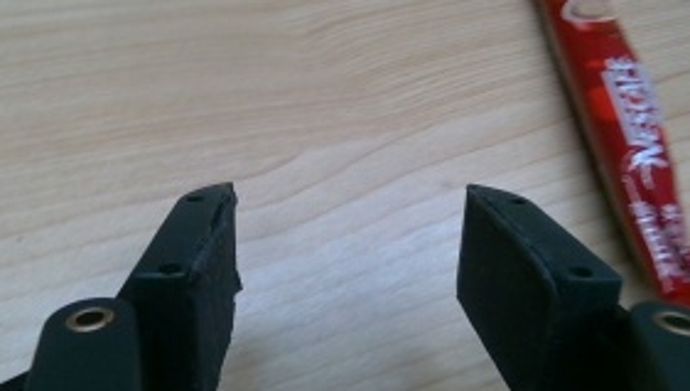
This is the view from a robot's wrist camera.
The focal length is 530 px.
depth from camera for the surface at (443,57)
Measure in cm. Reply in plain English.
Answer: Looks like 17.6 cm.
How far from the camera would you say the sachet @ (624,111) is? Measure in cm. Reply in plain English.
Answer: The camera is 14.6 cm from the sachet @ (624,111).
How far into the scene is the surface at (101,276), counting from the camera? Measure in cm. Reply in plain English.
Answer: About 12.3 cm from the camera.
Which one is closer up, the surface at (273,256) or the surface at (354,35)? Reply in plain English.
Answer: The surface at (273,256).
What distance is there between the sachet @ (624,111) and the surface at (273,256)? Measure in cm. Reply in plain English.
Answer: Best guess: 9.9 cm.
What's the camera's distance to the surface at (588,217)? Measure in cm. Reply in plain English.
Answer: I'd estimate 14.7 cm.
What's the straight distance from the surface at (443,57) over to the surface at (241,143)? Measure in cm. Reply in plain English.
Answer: Straight line: 7.3 cm.
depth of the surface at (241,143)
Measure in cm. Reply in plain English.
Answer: About 14.9 cm from the camera.
